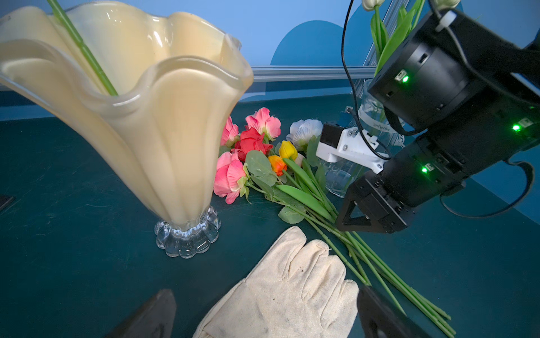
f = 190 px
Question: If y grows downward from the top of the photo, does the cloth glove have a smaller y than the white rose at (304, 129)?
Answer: no

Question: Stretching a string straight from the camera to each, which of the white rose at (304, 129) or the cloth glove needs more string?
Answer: the white rose

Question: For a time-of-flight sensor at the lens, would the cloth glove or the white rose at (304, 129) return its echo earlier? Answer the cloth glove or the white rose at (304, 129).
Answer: the cloth glove

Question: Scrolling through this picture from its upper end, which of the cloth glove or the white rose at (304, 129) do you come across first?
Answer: the white rose

